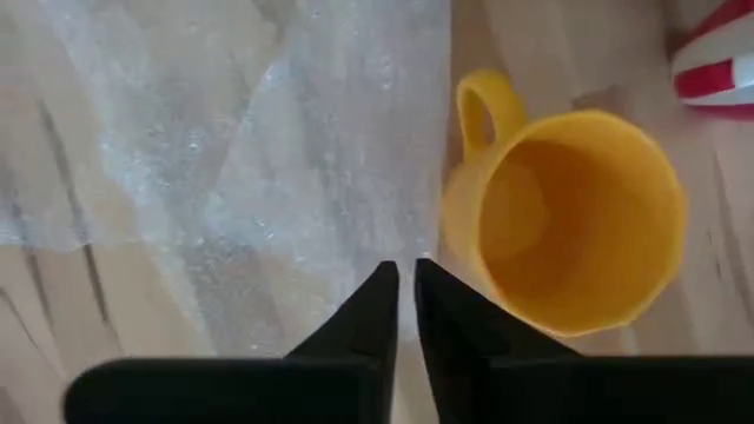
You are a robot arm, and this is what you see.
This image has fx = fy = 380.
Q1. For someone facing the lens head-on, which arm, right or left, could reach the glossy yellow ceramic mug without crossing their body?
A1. Left.

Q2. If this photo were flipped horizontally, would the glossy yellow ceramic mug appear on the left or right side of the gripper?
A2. Left.

